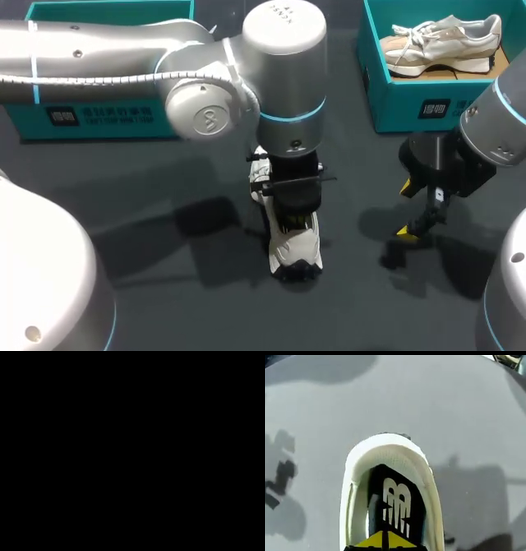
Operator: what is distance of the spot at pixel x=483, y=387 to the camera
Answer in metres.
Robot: 0.219
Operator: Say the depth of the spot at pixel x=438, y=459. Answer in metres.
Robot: 0.190
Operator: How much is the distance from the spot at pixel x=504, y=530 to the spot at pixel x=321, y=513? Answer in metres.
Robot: 0.286
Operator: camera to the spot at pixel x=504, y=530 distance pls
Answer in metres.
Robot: 0.163
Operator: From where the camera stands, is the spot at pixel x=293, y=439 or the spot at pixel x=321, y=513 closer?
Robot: spot at pixel x=321, y=513
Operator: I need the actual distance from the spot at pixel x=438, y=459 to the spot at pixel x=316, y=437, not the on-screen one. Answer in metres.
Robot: 0.180
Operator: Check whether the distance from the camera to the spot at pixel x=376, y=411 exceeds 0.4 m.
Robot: No.
